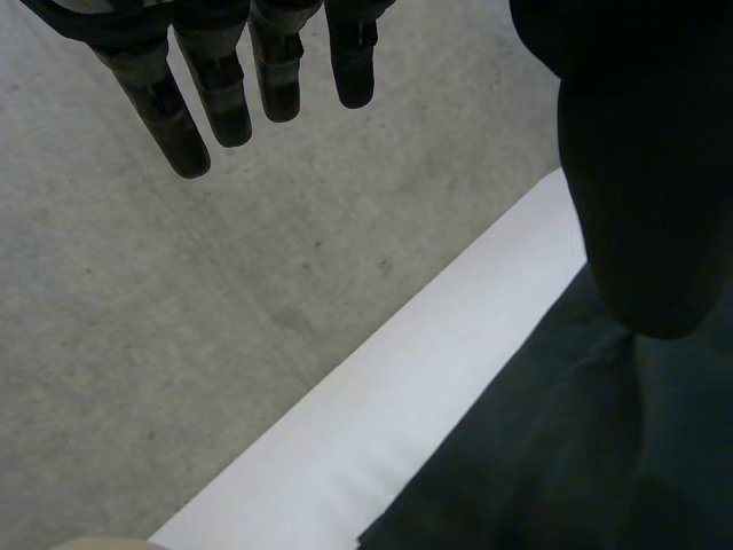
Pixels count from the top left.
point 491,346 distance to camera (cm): 44.7
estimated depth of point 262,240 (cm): 66.8
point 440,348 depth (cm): 51.9
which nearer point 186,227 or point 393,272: point 186,227
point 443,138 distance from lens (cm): 82.0
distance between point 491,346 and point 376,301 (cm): 31.3
